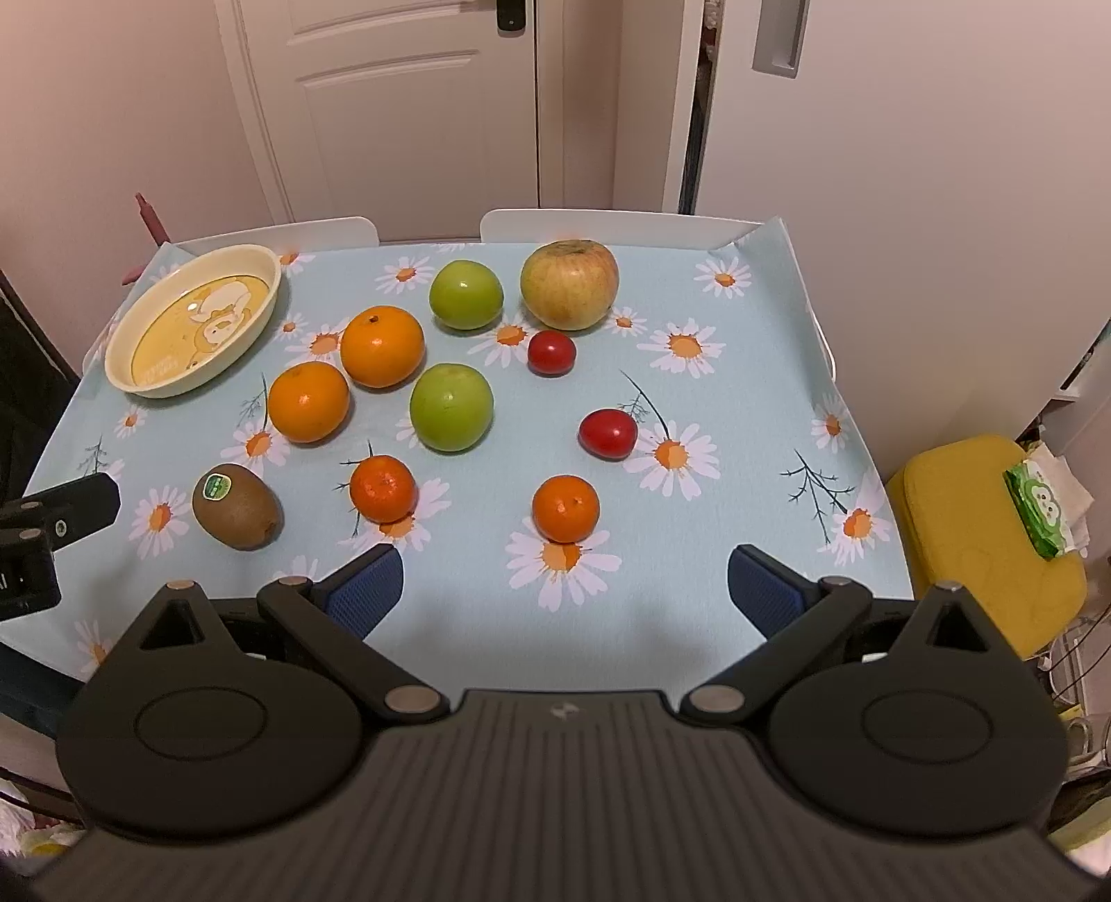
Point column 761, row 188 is 4.1 cm above the table.
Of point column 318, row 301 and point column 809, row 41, point column 809, row 41 is higher.
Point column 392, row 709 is 20.8 cm above the table.
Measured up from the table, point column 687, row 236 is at 1.6 cm.
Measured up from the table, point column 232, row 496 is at 3.6 cm.
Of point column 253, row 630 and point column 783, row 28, point column 253, row 630 is lower.
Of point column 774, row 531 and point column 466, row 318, point column 466, row 318 is higher.
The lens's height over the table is 27.3 cm.
